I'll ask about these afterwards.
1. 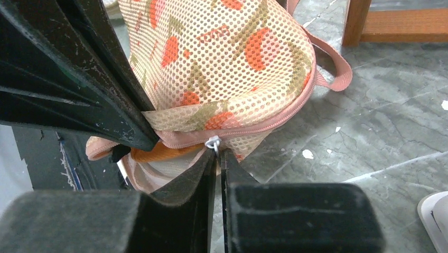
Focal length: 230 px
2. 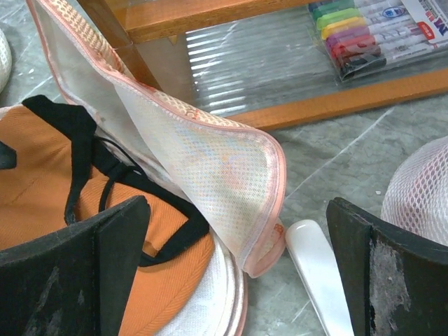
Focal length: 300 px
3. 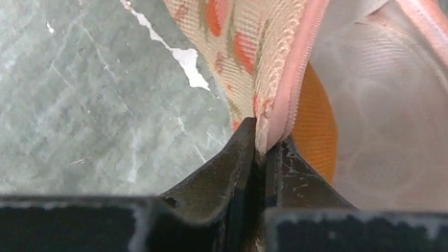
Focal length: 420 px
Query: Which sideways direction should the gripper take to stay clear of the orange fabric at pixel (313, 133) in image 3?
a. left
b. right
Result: a
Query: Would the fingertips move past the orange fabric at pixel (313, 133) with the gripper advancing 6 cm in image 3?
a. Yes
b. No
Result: a
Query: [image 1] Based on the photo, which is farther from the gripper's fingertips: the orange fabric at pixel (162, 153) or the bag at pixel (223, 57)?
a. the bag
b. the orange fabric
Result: a
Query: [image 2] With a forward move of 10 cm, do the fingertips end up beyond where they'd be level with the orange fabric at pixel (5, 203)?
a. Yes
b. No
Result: a
